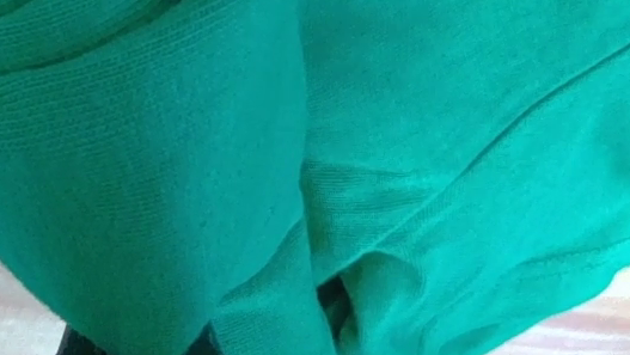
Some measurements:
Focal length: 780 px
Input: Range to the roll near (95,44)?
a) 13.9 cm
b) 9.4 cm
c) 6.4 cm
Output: b
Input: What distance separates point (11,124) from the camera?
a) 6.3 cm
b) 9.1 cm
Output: b
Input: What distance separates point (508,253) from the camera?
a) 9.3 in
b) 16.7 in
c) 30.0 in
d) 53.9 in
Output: a
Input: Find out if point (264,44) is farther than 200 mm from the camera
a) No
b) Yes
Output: a
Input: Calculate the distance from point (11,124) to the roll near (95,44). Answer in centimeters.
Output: 1.4 cm
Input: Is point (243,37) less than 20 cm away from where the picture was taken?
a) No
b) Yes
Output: b
